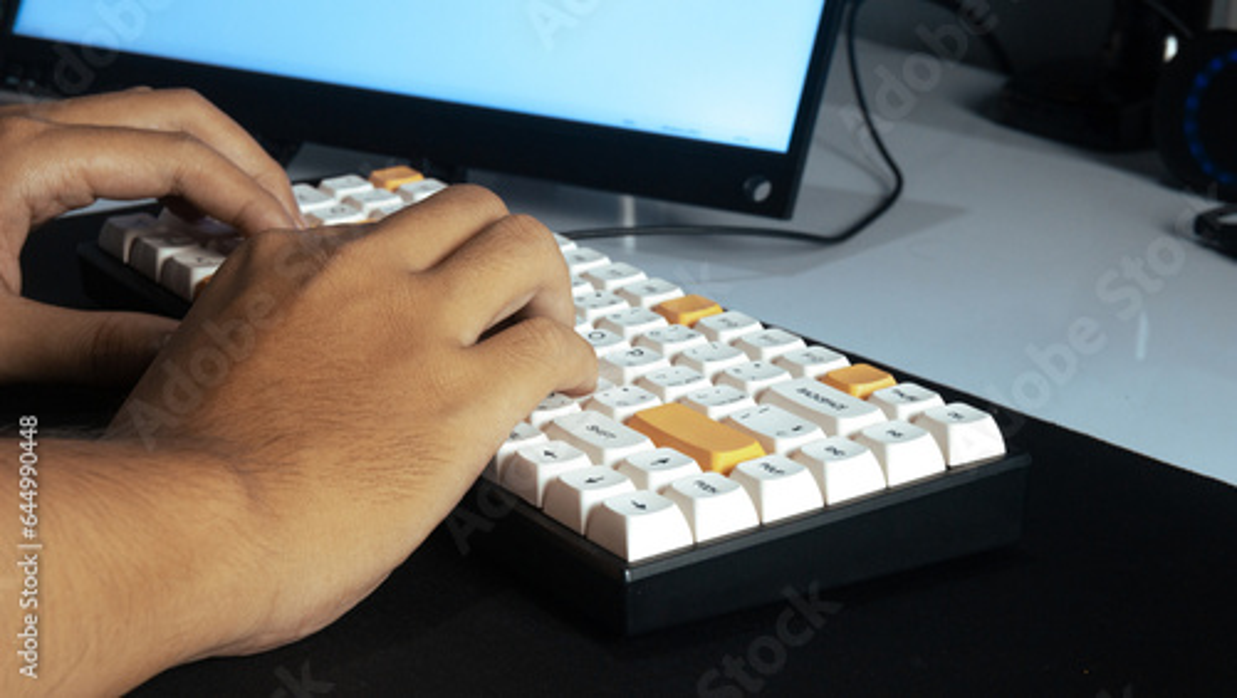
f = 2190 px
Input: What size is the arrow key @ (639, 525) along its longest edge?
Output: About 20 millimetres, I think.
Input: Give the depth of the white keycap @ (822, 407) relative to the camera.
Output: Estimated at 488 millimetres.
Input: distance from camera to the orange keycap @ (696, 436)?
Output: 474 millimetres or so.
